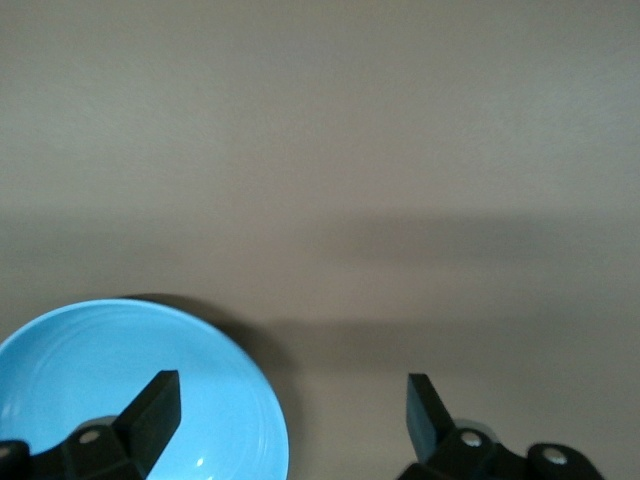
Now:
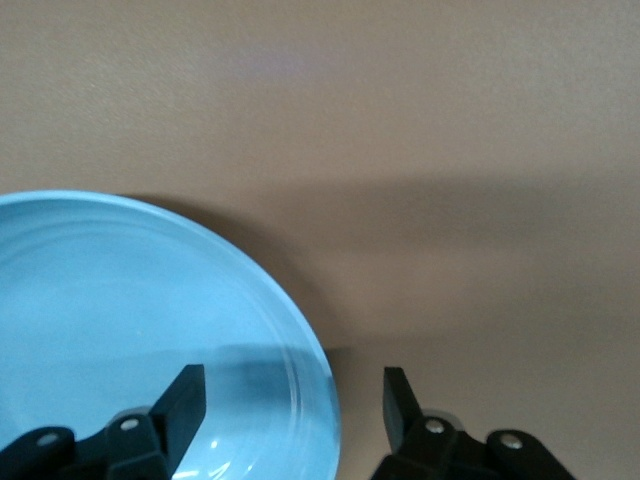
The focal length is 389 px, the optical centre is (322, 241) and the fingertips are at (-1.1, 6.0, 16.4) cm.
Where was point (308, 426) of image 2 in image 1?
[271, 444]
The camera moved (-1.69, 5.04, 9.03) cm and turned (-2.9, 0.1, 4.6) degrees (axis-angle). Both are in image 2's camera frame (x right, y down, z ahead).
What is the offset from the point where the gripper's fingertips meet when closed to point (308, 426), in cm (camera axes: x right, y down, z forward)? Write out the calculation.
Same point in image 1: (271, 444)
Lens distortion: small
Corrected for the turn = (271, 444) rotated by (2.9, -0.1, -4.6) degrees = (287, 423)
Disparity in x = 287 - 308 = -21 px
Pixels from centre = 287 - 322 = -35 px
Depth = (focal length · move right - pixels from centre · move ahead) / disparity = (389 · (-1.69) - (-35) · 9.03) / (-21) = (-657.41 - (-316.05)) / (-21) = -341.36 / (-21) = 16.3 cm
Right of the camera = (x - centre x) · depth / focal length = (308 - 322) · 16.3 / 389 = -0.6 cm
Down from the camera = (y - centre y) · depth / focal length = (426 - 241) · 16.3 / 389 = 7.8 cm
From the fingertips = (right, down, depth) - fingertips = (-0.6, 7.8, 16.3) - (-1.1, 6.0, 16.4) = (0.5, 1.8, -0.1) cm
Between the fingers? maybe
